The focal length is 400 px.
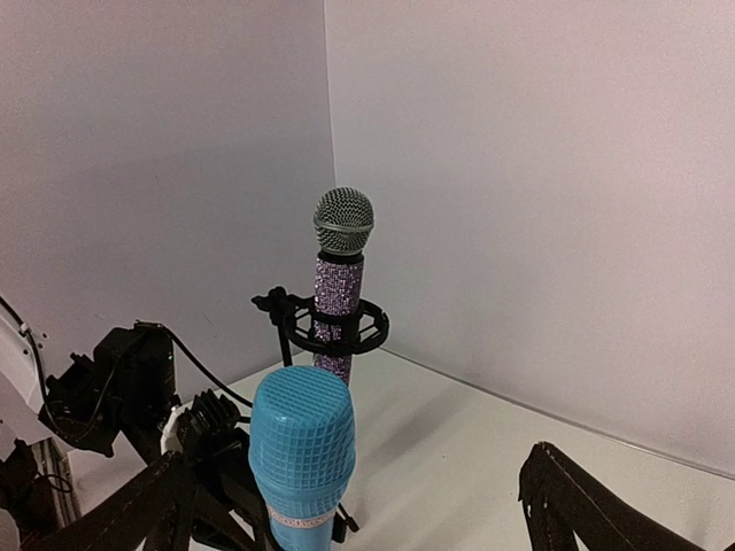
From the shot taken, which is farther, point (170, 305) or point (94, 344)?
point (170, 305)

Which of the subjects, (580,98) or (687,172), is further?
(580,98)

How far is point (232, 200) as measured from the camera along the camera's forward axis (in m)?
0.738

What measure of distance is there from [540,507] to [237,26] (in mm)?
844

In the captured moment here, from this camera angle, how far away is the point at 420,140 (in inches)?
27.84

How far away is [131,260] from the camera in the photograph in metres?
0.619

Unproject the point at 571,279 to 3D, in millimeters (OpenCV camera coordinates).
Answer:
(337, 5, 568)

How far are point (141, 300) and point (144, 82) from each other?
0.391 m

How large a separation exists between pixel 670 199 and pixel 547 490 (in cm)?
53.7

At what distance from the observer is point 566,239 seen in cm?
55.7

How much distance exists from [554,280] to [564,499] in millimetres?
588

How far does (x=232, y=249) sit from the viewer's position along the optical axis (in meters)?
0.760

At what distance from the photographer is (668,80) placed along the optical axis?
0.372 metres

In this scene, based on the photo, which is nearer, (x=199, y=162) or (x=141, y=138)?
(x=141, y=138)

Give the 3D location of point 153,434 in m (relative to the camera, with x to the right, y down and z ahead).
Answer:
(-0.176, 0.135, 0.288)

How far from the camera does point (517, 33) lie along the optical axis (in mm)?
507

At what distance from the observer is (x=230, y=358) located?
0.804 m

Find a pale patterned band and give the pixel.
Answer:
[301, 522]
